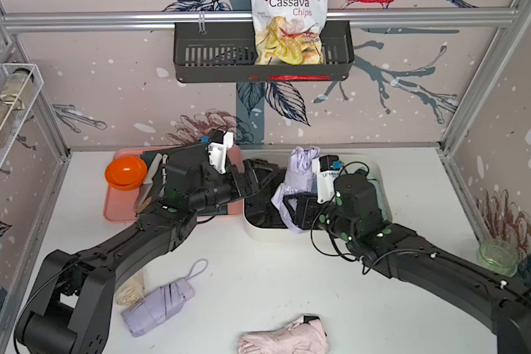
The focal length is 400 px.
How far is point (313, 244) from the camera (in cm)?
75.9
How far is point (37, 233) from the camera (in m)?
1.104
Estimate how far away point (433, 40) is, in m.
1.039
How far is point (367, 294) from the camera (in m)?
0.929
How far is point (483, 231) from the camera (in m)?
1.097
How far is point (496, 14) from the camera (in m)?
0.933
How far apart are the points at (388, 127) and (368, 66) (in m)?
0.229
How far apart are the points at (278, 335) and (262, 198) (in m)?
0.317
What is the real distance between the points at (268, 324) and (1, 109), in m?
0.718
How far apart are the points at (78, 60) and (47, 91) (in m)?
0.140
